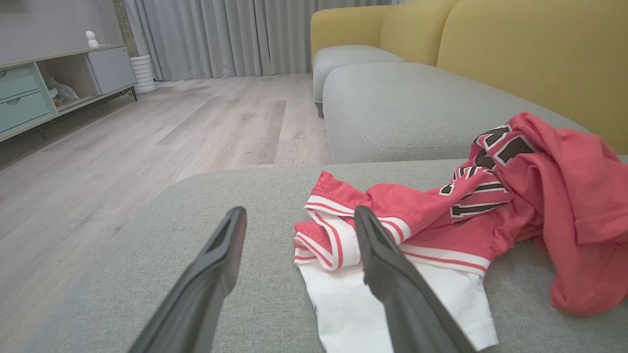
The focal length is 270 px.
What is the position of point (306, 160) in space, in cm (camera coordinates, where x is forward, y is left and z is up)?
(128.4, 3.7, 7.6)

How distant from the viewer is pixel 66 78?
6.353 feet

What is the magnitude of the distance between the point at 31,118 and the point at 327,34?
7.797 ft

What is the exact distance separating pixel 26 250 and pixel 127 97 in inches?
93.30

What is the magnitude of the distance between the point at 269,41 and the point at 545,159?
11.589 ft

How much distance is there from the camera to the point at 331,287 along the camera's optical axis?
0.198 m

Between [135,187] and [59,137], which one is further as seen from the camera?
[59,137]

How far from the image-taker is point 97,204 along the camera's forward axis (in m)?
0.991

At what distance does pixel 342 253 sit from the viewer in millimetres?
207

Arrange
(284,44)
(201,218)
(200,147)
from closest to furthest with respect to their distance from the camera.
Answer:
(201,218)
(200,147)
(284,44)

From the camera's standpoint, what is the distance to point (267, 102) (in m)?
2.249

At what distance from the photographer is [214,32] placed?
3.200 m

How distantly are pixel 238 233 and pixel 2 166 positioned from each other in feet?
6.929

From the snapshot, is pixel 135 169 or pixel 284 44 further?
pixel 284 44

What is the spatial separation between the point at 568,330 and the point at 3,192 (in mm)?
1833

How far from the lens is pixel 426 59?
1578 millimetres

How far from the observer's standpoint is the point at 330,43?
2703mm

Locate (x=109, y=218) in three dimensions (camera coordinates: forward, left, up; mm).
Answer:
(913, 734, -148)

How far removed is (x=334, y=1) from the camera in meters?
3.156

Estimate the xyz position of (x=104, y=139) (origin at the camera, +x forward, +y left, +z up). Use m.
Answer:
(1.634, 1.323, 0.239)

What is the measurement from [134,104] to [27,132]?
2.688 ft

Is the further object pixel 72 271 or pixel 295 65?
pixel 295 65

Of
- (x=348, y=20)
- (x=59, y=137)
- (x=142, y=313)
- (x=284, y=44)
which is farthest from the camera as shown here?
(x=284, y=44)
